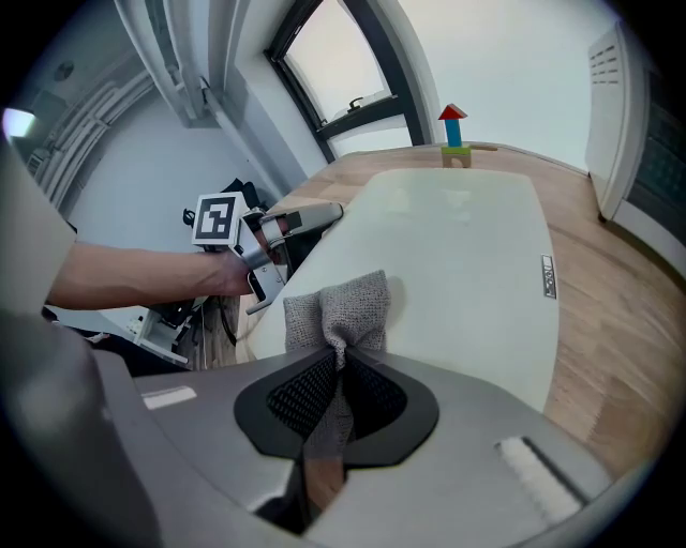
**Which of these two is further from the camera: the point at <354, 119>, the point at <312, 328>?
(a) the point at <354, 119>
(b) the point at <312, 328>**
a

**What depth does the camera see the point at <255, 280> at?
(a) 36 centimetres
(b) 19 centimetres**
b

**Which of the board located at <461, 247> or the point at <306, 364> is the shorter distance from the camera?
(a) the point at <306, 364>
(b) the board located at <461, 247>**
a

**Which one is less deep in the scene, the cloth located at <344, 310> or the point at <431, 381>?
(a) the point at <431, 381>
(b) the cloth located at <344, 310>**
a

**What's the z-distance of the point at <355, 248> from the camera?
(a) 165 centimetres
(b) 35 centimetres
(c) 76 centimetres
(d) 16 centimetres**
d

